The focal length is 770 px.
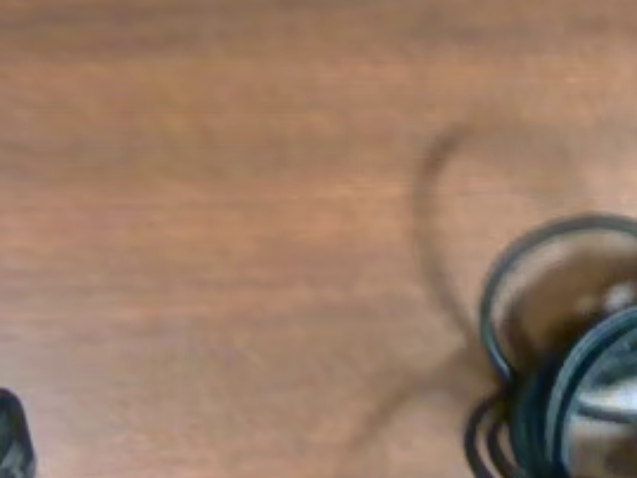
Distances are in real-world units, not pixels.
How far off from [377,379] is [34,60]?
17.9 cm

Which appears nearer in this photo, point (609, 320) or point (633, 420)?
point (609, 320)

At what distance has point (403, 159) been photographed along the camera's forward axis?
300 millimetres

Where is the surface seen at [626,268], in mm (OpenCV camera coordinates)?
(128, 13, 309)

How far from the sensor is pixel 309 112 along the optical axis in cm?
29.7

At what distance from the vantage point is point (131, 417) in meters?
0.315

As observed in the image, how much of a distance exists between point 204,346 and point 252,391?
2.6 cm

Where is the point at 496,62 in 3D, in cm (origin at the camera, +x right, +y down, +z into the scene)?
(7.1, -7.0, 29.5)

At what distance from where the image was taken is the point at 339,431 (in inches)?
12.51

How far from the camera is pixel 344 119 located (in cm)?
29.7

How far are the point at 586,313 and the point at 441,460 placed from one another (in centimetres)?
8.5

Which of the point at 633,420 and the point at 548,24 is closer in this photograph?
the point at 548,24

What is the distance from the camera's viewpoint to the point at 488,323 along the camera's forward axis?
0.309 meters

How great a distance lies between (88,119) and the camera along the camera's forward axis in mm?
296

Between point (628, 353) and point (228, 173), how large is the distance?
172 mm

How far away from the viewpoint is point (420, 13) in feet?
0.956

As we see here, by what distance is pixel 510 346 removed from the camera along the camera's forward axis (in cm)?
31.3

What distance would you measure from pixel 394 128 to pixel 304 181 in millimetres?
40

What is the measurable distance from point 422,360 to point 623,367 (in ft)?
0.265

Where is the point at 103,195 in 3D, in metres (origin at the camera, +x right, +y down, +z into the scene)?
(-0.080, -0.017, 0.301)
